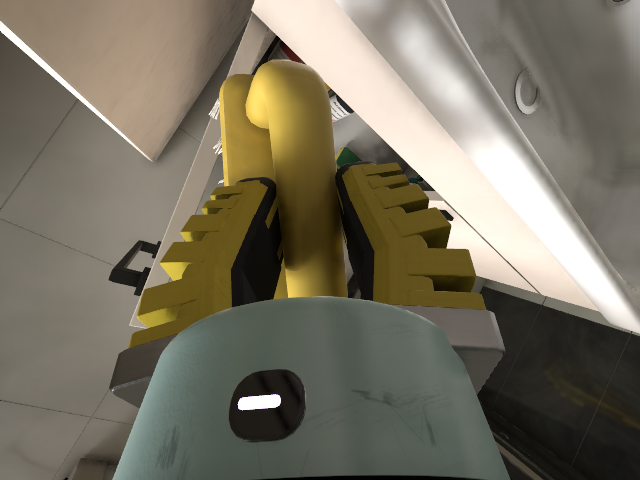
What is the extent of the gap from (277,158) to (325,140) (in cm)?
2.0

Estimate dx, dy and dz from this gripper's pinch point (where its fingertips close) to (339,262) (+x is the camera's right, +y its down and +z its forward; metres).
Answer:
(0.012, 0.019, 0.000)

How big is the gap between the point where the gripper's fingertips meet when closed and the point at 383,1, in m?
0.14

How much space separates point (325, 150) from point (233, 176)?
5.6 cm

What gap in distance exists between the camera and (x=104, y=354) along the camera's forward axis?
2.824ft

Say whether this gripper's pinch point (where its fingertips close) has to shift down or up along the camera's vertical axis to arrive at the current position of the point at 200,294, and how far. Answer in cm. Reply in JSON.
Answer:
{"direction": "down", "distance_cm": 2.4}

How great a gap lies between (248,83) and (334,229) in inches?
3.55

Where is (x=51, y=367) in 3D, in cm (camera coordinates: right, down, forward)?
(-76.5, 36.3, 81.0)

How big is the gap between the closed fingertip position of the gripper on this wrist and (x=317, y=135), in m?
0.03

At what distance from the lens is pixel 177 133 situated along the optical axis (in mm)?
852

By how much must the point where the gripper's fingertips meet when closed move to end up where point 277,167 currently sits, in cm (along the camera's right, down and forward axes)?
(-1.2, -1.9, -0.8)

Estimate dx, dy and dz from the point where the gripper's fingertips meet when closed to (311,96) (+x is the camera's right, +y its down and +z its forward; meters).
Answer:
(0.001, -0.045, -0.010)

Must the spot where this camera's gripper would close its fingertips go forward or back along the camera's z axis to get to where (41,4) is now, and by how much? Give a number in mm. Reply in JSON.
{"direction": "forward", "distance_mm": 34}

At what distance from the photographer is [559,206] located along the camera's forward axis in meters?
0.26

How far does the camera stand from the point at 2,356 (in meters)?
0.76

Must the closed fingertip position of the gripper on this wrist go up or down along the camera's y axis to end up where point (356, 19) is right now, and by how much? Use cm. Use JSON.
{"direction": "up", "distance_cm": 13.5}

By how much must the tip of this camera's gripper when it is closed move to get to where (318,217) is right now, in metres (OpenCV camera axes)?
(0.003, 0.001, -0.006)

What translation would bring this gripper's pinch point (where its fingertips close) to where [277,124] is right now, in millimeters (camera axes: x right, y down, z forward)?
(-12, -34, -11)

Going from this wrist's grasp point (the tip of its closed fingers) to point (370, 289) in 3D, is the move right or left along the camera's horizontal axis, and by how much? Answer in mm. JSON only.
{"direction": "right", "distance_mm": 16}

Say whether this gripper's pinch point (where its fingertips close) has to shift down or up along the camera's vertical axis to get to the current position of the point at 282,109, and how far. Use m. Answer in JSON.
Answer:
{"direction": "up", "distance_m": 0.039}
